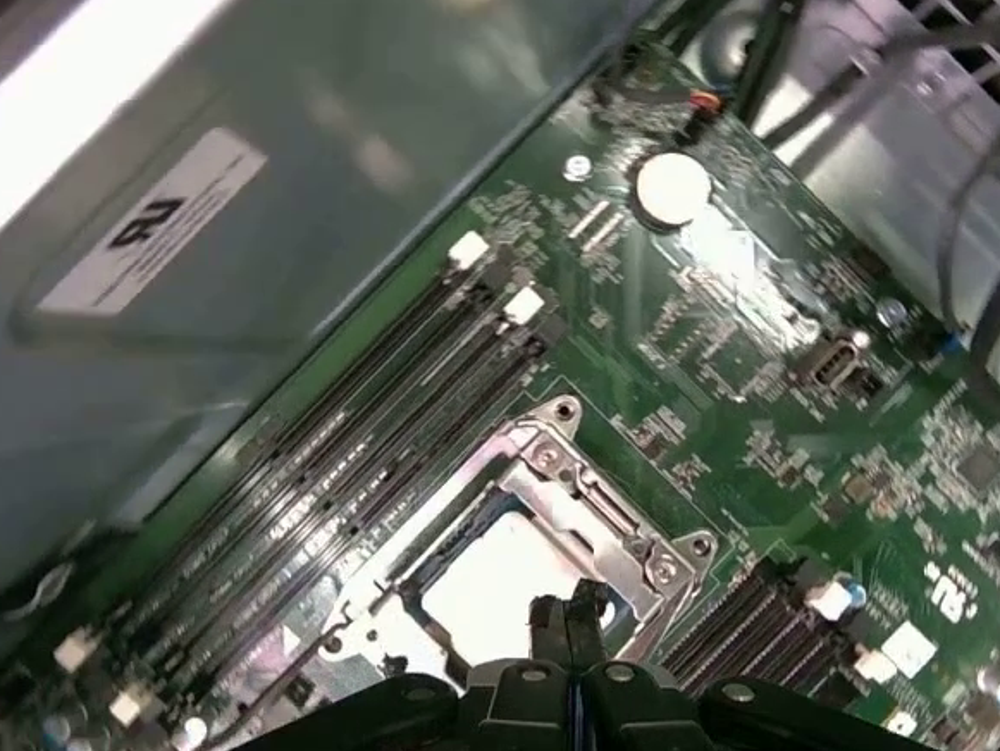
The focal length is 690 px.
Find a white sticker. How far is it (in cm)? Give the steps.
Pixel: (221, 166)
Edges: (74, 313), (243, 141)
Apparent size = sqrt((243 - 74)**2 + (313 - 141)**2) = 241 px
True size ~ 3.0 cm
Distance from the camera = focal length * true size / apparent size = 690 * 3.0 / 241 = 8.6 cm
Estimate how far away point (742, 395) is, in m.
0.199
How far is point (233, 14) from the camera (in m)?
0.064
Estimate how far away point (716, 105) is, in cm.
17.9
